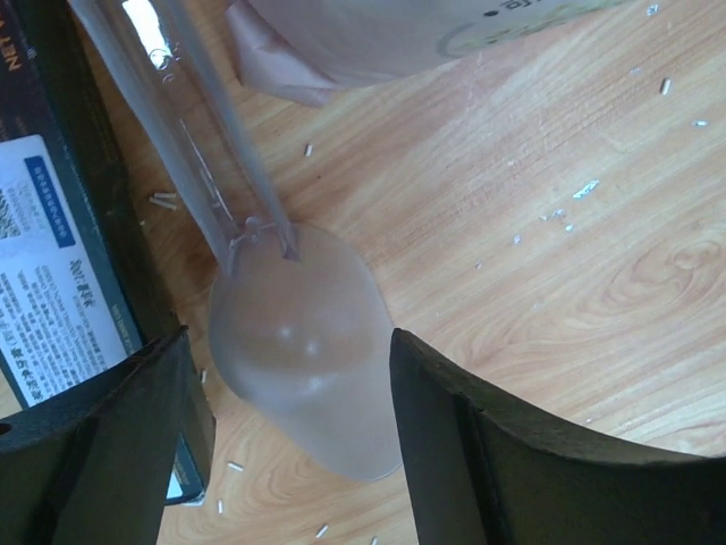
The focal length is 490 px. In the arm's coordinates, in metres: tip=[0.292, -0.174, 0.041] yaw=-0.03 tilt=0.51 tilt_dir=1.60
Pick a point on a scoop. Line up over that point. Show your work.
Scoop: at (304, 329)
Where the gripper would land: (289, 322)
Gap right in the image ≈ 0.005 m
Gap up in the image ≈ -0.003 m
Image right, in the arm's axes = (cos(yaw), sin(yaw)) = (cos(-0.03), sin(-0.03)) = (1.000, -0.030)
Image up, in the arm's axes = (-sin(yaw), cos(yaw)) = (0.030, 1.000)
Move = gap right × image right + gap up × image up = 0.005 × (1.000, -0.030) + (-0.003) × (0.030, 1.000) = (0.005, -0.003) m
Goal = tip + move = (0.292, -0.174) + (0.005, -0.003) = (0.297, -0.177) m
Length of the move = √(0.005² + (-0.003)²) = 0.006 m
Lined up already (within 0.02 m)? 0.006 < 0.02, so yes
